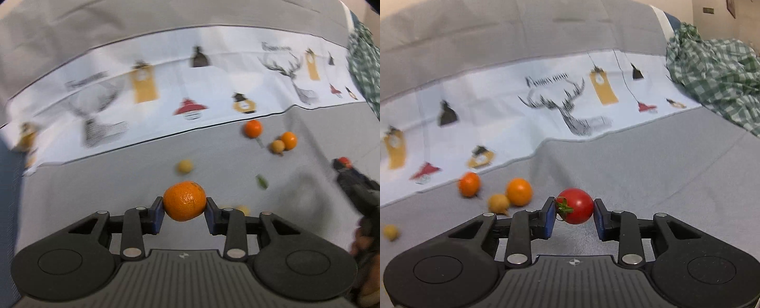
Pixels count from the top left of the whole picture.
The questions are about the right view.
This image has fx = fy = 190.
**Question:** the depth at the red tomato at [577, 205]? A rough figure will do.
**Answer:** 13 centimeters

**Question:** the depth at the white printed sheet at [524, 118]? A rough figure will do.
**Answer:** 47 centimeters

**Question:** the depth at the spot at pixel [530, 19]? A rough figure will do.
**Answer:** 48 centimeters

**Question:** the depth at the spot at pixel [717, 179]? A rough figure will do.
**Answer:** 27 centimeters

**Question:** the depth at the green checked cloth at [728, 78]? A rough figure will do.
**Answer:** 51 centimeters

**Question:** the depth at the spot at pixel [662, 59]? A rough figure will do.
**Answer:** 73 centimeters

